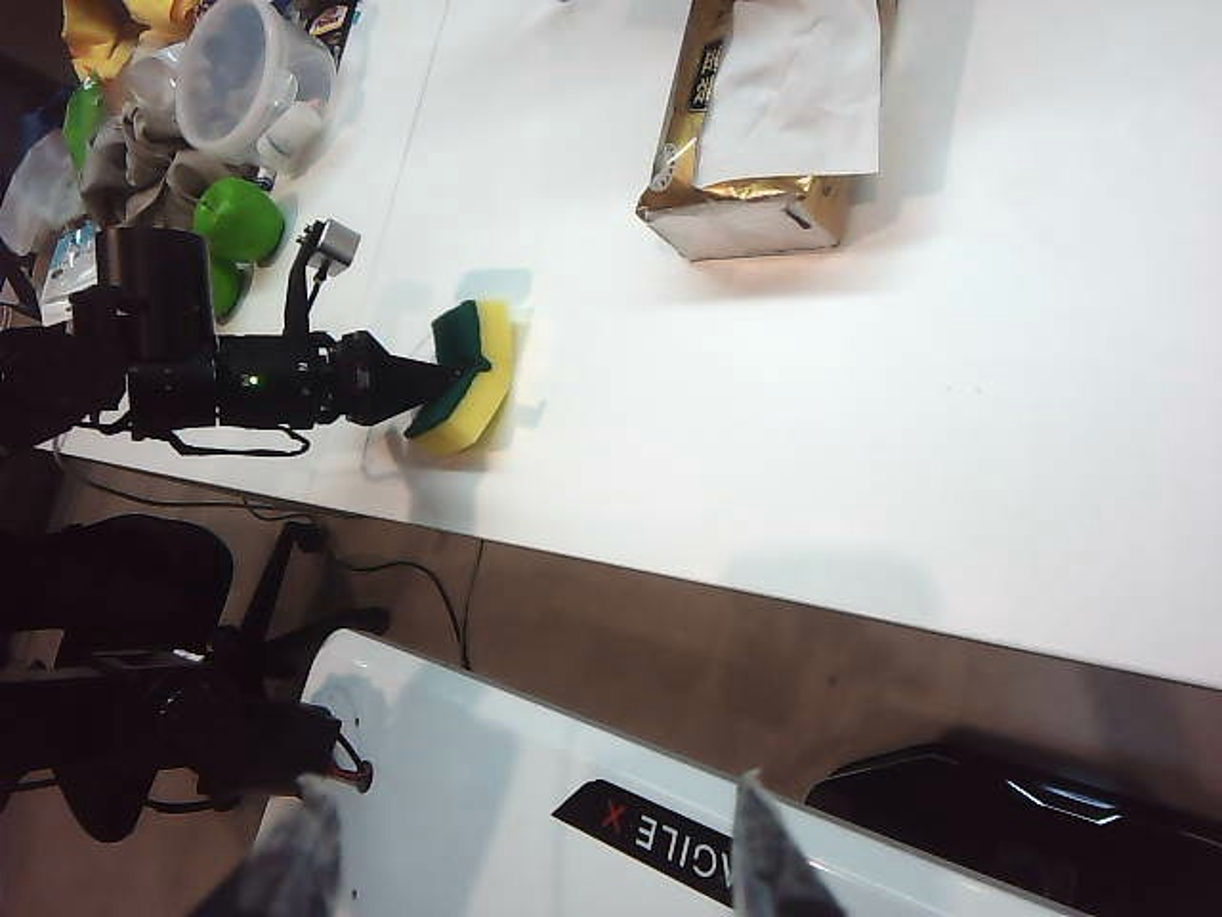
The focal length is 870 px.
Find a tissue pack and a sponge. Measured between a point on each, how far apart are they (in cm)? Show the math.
Tissue pack: at (757, 214), depth: about 42.1 cm
Sponge: at (472, 335), depth: about 58.4 cm
Offset across the image: about 17.0 cm
Depth offset = 58.4 - 42.1 = 16.3 cm
Straight-line distance = sqrt(offset across the image^2 + depth offset^2) = sqrt(17.0^2 + 16.3^2) = 23.6 cm
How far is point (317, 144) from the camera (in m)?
0.889
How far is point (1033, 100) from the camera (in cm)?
38.6
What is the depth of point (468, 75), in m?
0.725
